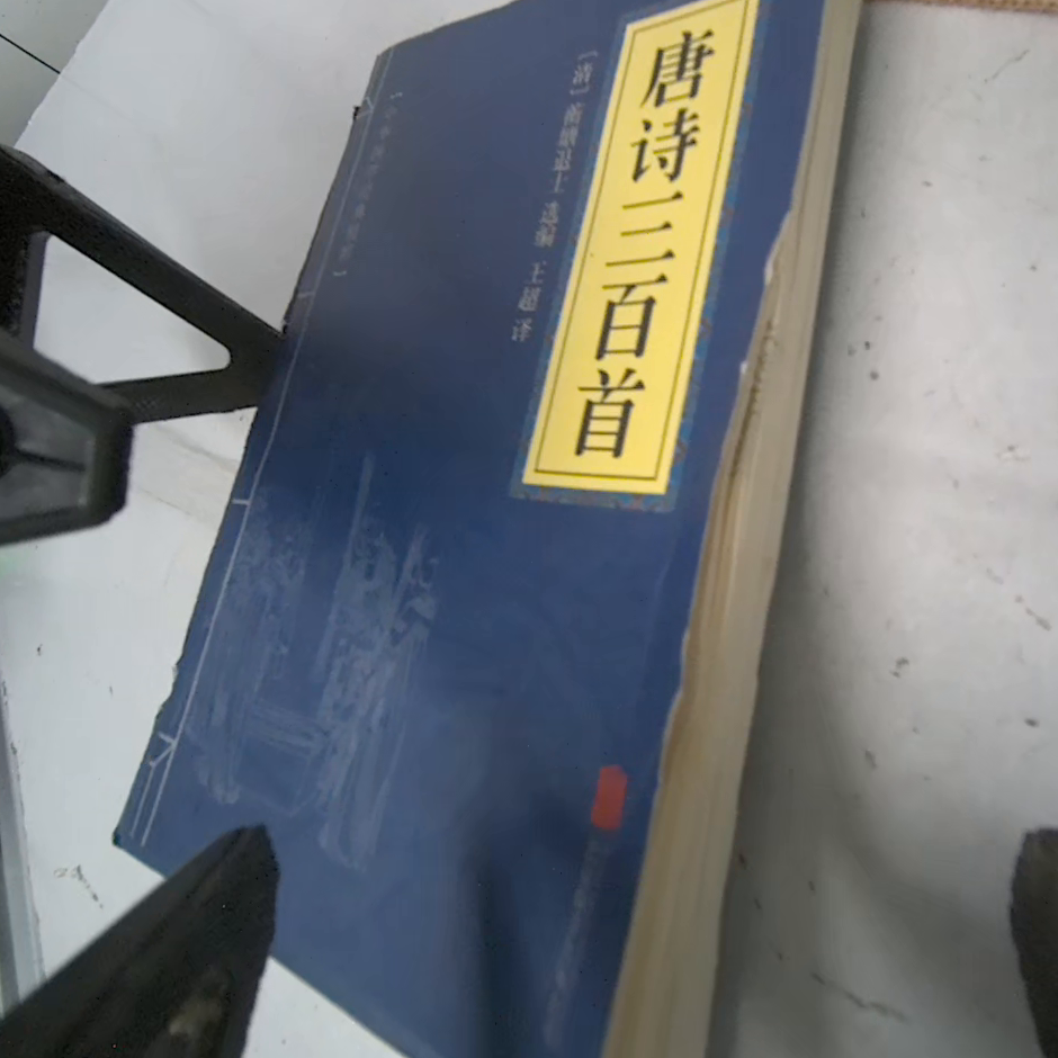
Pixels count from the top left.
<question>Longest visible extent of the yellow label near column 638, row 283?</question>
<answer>approx. 0.089 m</answer>
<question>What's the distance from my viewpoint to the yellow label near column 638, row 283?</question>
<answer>approx. 0.130 m</answer>
